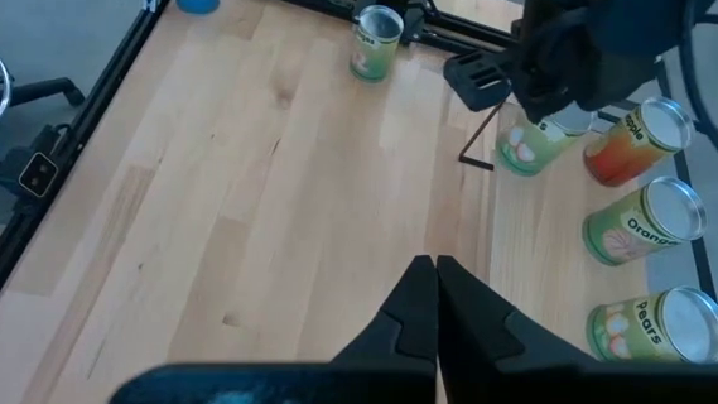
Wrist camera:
Operator: After a horizontal flip of the picture, which one should I tell a viewer is the rightmost, the green can located at (530, 143) or the carried can located at (379, 28)?
a) the carried can
b) the green can
Robot: a
Operator: After spinning the image half a turn, is the green can located at (530, 143) on the right-hand side?
a) no
b) yes
Robot: a
Operator: With image rows numbered from the top starting at zero, is the row number of the carried can located at (379, 28) larger than that of the green can located at (530, 143)?
a) no
b) yes
Robot: a
